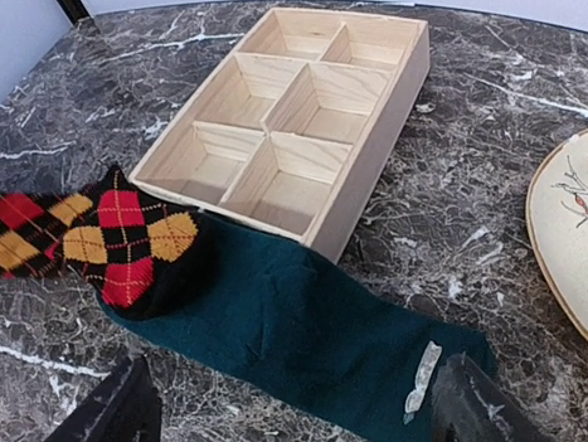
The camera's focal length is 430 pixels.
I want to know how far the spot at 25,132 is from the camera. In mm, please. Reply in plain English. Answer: 504 mm.
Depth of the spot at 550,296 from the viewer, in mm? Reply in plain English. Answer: 240 mm.
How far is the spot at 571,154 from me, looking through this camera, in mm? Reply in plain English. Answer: Roughly 265 mm.
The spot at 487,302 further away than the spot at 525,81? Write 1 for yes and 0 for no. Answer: 0
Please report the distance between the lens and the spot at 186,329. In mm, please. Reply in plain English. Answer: It's 222 mm away.
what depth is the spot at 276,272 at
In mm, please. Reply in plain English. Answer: It's about 225 mm away.
